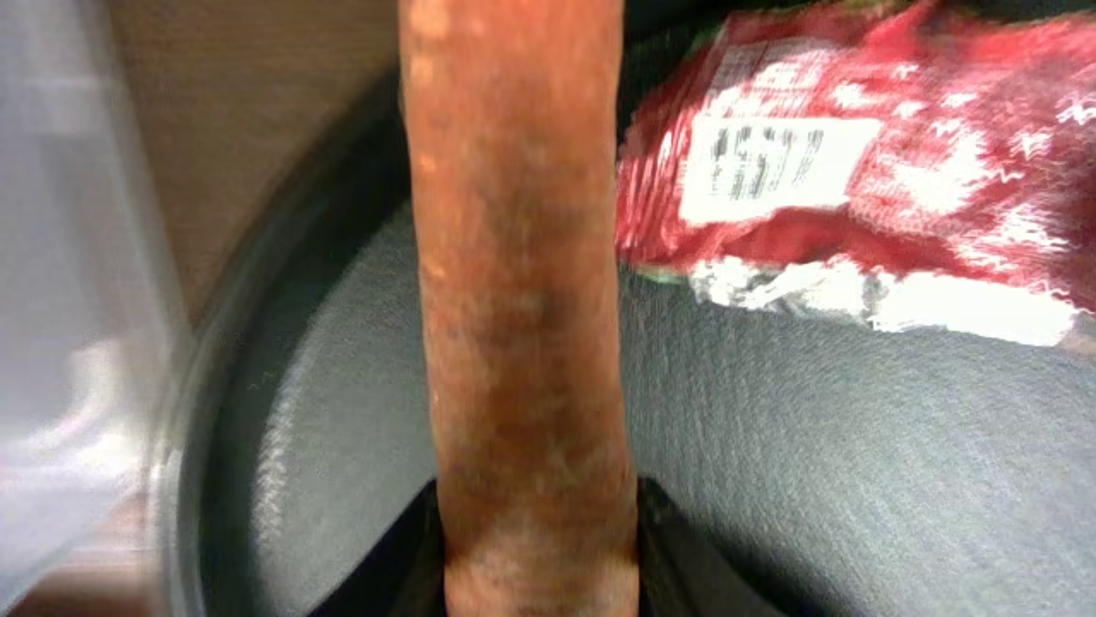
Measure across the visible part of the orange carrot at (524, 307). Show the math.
Physical size ≈ 2.8 cm
Opposite edges: (424, 311), (617, 305)
Apparent size = √((617 − 424)² + (311 − 305)²) = 193 px
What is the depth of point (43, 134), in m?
0.129
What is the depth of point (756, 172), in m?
0.097
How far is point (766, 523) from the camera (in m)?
0.147
